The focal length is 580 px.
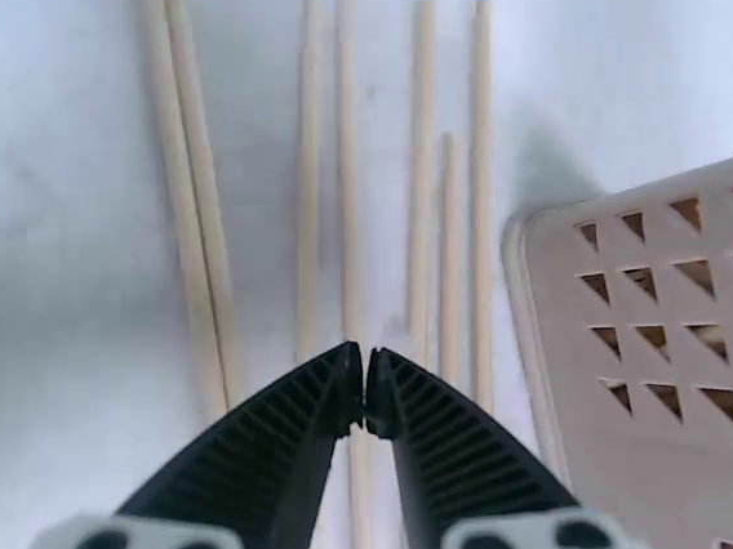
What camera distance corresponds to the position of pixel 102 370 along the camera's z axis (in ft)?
0.50

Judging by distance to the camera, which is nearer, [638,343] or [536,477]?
[536,477]

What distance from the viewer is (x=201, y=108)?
0.552 ft

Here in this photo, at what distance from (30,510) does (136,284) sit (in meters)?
0.06

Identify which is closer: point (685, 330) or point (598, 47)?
point (685, 330)

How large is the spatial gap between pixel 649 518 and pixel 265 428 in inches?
5.34

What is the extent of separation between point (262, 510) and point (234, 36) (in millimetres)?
139

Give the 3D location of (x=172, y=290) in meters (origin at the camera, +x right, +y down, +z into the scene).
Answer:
(-0.053, 0.004, 0.162)

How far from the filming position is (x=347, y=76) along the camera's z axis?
190 mm

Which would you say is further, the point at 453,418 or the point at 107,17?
the point at 107,17

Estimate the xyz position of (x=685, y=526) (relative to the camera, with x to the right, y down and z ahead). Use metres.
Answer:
(0.092, 0.073, 0.165)

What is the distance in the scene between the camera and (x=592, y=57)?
242 mm

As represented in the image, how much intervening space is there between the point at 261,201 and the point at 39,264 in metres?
0.06

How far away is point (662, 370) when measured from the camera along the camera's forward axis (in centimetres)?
16.4

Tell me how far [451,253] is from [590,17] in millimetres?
129

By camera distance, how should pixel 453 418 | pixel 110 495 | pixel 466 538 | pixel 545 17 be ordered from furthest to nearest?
pixel 545 17 → pixel 110 495 → pixel 453 418 → pixel 466 538

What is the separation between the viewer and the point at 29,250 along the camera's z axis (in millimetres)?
148

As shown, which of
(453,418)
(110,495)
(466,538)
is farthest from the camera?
(110,495)

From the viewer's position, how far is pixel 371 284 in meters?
0.19

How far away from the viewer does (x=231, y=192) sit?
170 mm

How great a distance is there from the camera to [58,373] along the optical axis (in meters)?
0.15

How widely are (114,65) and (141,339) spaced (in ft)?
0.24

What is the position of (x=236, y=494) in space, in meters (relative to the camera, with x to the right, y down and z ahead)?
(-0.020, 0.033, 0.090)
